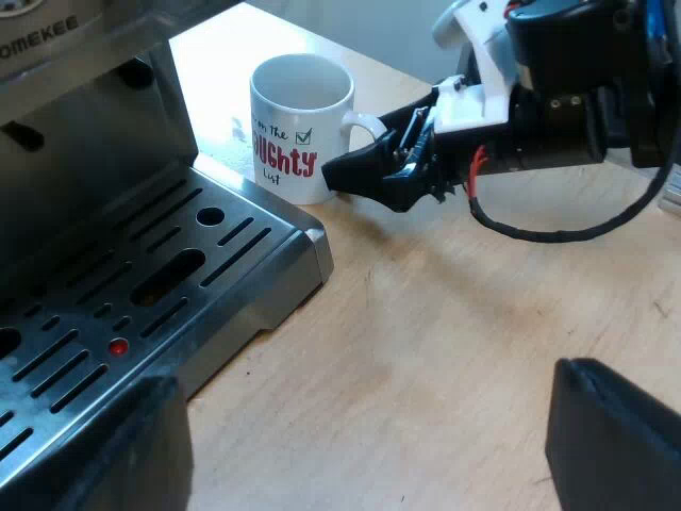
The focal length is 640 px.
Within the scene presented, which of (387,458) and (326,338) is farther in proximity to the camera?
(326,338)

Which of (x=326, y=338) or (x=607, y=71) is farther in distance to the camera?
(x=326, y=338)

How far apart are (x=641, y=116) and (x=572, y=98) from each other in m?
0.037

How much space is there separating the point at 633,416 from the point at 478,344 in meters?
0.371

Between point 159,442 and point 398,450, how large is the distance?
313 mm

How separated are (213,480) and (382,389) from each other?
0.396 feet

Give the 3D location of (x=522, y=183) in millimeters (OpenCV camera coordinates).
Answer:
(156, -79, 581)

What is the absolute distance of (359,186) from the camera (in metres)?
0.476

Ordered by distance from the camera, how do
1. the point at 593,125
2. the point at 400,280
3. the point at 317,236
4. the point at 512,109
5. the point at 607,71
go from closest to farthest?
1. the point at 607,71
2. the point at 593,125
3. the point at 512,109
4. the point at 317,236
5. the point at 400,280

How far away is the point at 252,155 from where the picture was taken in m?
0.577

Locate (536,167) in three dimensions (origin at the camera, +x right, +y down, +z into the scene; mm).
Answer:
(121, -67, 418)

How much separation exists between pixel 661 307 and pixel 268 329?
29.7 centimetres

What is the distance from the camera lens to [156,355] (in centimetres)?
36.4

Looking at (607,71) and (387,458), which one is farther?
(387,458)

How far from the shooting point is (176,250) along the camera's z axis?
0.416 meters

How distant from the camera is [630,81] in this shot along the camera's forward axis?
0.343 meters

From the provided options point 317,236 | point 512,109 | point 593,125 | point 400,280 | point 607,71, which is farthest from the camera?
point 400,280

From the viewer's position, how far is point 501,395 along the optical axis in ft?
1.414

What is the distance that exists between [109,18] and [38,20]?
29 millimetres

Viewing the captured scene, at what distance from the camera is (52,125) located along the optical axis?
36.1cm

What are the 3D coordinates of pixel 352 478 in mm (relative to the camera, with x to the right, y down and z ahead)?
(2, 122, 384)

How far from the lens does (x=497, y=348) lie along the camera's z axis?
1.496 ft

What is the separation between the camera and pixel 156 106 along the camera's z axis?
42.9 centimetres
